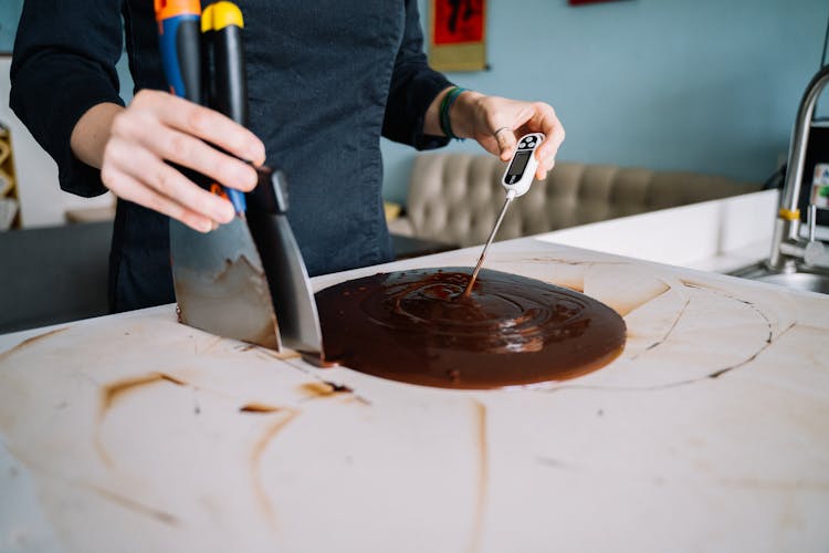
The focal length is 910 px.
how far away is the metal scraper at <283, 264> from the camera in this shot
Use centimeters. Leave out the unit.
89.6
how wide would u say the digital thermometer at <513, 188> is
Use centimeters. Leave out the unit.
3.2
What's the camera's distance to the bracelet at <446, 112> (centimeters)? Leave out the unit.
135.3
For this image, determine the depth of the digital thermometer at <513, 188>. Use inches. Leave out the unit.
44.6
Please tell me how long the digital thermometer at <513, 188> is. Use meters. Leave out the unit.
0.224
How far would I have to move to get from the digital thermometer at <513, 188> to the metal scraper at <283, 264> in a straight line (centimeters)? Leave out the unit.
36.0
